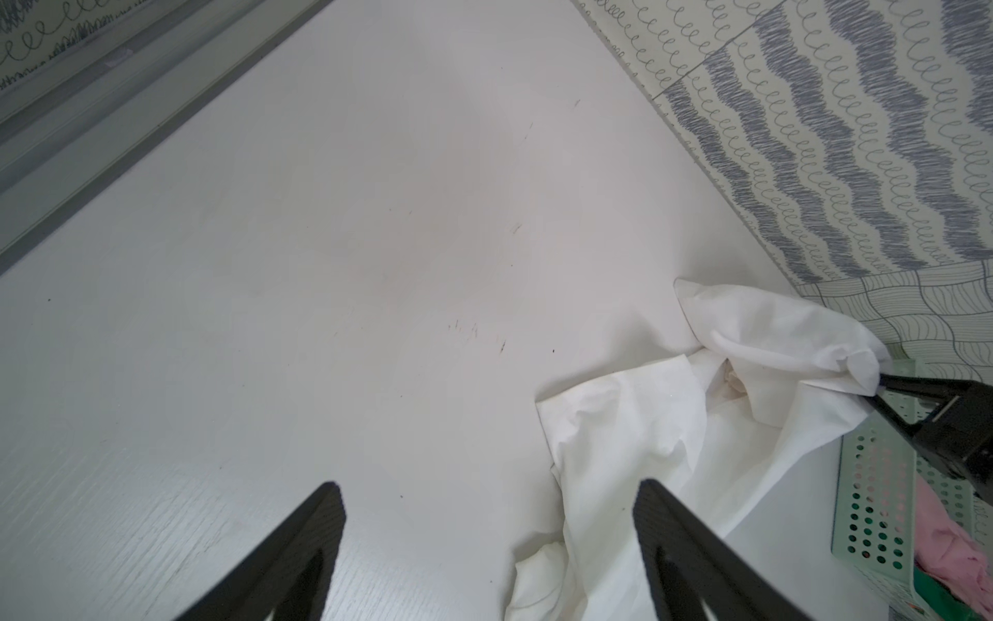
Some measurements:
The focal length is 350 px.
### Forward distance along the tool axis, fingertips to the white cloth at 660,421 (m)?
0.204 meters

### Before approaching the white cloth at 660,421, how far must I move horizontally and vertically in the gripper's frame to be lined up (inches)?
6.9 inches to the right; 6.9 inches down

